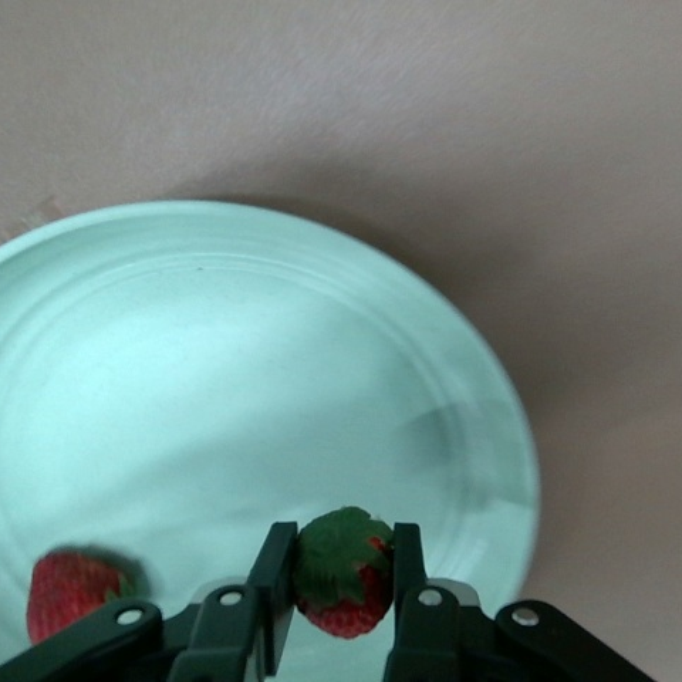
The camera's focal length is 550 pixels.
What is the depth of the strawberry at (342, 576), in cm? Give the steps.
True span ≈ 3.3 cm
Edge pixels: (342, 507), (342, 637)
Span in pixels = 637 - 507 = 130 px
Depth = focal length × true span / span in pixels = 550 × 3.3 / 130 = 14.0 cm
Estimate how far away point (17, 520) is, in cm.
18.4
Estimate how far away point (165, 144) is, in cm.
15.9
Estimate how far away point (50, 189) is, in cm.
16.2
